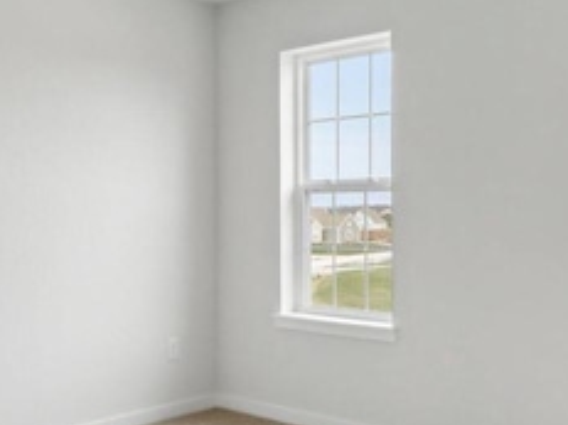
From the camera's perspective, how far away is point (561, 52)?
11.0 feet

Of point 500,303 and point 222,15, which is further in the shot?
point 222,15

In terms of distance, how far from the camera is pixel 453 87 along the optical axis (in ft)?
12.3

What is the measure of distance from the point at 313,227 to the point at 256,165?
0.50 metres

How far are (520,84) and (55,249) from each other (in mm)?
2452

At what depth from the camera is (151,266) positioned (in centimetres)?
467

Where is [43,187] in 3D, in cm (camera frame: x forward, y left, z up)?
(421, 120, 12)

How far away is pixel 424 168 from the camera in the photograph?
12.8 feet

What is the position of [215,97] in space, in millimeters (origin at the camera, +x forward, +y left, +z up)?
(4986, 403, 702)

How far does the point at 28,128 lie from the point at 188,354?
5.26 feet

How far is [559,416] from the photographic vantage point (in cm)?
338

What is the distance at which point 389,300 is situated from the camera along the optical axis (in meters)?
4.19

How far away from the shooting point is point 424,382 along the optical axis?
3894 millimetres

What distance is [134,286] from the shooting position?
460 centimetres

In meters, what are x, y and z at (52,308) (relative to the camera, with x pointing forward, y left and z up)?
(4.25, 1.16, -0.49)

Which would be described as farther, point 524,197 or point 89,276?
point 89,276

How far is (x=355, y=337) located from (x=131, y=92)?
1.83 metres

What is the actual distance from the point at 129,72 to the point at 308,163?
3.64 ft

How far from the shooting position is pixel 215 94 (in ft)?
16.4

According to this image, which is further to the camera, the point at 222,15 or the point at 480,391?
the point at 222,15

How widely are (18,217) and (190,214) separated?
1063 millimetres
